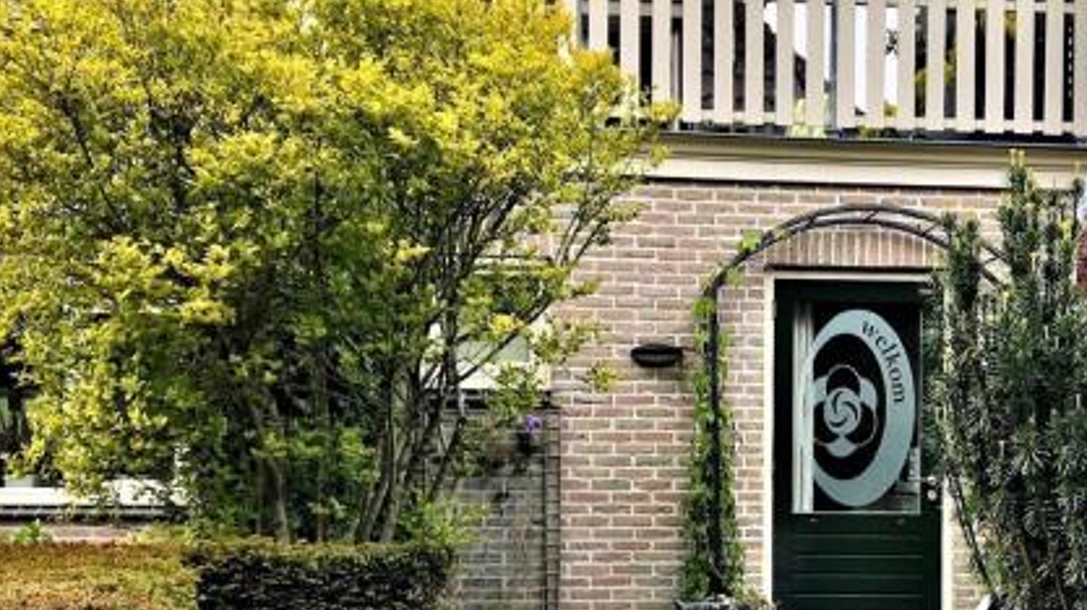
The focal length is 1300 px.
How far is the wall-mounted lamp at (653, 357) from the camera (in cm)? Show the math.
Opposite edges: (629, 356), (684, 356)
Real size ≈ 34.6 cm
Size in the image = 684 − 629 = 55 px
Depth = focal length × real size / size in the image = 1300 × 34.6 / 55 = 817.8 cm
